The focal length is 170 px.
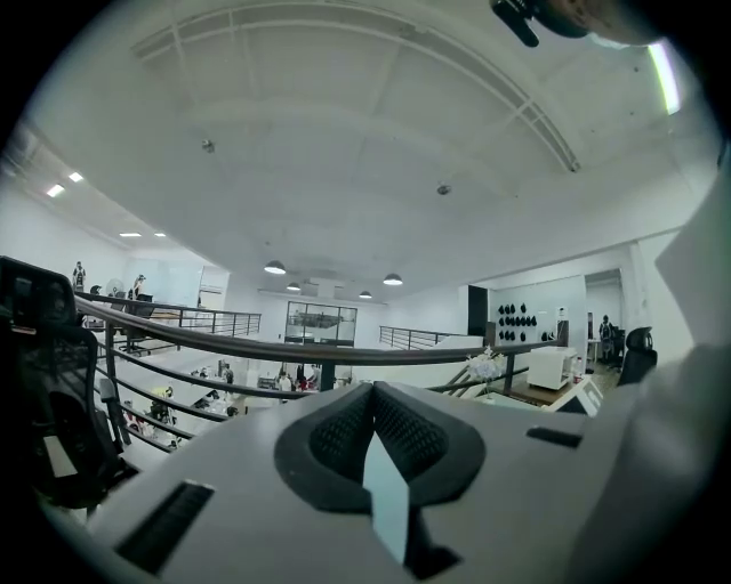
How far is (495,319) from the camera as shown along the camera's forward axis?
4.356 meters

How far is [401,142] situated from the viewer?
1.905m

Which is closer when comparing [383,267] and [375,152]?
[375,152]

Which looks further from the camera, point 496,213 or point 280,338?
point 280,338

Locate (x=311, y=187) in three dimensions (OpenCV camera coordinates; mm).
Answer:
(-1041, -1968, 2808)

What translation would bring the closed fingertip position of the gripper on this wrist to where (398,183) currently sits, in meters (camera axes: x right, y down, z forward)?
(0.513, -1.966, 2.537)

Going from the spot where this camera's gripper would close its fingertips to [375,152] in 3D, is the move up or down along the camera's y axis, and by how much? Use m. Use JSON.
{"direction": "up", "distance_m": 2.139}

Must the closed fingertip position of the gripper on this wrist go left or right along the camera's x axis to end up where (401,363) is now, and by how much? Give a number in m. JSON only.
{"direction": "right", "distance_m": 0.163}

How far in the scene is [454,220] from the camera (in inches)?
133.14

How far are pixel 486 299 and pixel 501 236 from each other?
89.41 inches

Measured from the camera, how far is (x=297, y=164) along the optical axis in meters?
2.308

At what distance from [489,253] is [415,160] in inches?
85.73

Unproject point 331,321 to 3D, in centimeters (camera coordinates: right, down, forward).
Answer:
(-165.2, 125.8, 778.9)

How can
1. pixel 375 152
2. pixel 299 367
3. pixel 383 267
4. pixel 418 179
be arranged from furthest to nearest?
pixel 299 367 → pixel 383 267 → pixel 418 179 → pixel 375 152

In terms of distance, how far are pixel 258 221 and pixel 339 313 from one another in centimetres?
526.2

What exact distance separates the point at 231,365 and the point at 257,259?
175.00 inches

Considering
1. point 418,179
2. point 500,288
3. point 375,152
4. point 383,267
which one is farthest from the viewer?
point 383,267

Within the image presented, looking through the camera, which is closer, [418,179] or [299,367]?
[418,179]

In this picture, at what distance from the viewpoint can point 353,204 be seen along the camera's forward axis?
3243 millimetres

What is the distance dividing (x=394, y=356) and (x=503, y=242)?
3.184m

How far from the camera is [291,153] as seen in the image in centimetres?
208.9

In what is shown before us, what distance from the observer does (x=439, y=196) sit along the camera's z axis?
2.812 metres

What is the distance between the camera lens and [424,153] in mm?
2028

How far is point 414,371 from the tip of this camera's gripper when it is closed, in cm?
275.3

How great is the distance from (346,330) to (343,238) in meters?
4.702

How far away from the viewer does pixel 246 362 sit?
20.438 feet

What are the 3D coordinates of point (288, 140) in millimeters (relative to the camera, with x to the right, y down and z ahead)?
(-1144, -2216, 1871)
